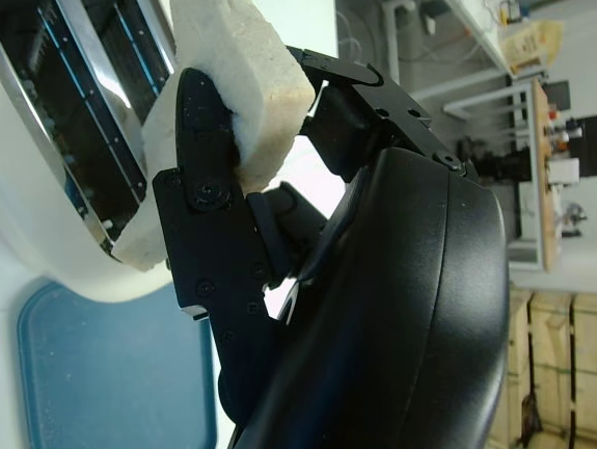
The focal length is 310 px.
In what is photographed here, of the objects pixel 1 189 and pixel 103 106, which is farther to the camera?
pixel 103 106

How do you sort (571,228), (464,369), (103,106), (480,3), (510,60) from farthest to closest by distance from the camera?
(571,228), (510,60), (480,3), (103,106), (464,369)

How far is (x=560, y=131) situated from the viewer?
10.647 feet

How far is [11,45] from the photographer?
6.50 inches

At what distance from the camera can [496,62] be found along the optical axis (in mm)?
1600

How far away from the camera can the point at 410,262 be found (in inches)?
2.43

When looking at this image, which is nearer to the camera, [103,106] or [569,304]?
[103,106]

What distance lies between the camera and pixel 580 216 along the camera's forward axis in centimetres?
335.0

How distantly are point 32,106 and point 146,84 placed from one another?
0.079 meters

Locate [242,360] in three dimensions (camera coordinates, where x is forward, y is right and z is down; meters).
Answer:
(0.068, -0.012, 0.029)

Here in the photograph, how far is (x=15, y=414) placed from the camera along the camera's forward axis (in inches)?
9.71

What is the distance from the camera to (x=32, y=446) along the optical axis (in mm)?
252

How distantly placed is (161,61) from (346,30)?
1.942 m

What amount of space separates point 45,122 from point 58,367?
0.771 feet

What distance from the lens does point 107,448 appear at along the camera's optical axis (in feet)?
0.965

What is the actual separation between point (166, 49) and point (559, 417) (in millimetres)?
3679

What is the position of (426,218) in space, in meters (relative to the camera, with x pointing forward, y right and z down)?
(0.068, 0.027, -0.001)

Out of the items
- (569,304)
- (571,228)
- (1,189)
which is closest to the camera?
(1,189)

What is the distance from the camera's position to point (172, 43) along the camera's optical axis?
19.3cm

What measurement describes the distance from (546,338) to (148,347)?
334.0 centimetres

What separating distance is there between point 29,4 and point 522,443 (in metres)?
3.544

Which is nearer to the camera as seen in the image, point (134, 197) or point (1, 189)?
point (1, 189)

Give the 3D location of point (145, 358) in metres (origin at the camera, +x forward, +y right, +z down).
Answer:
(0.323, -0.160, 0.140)
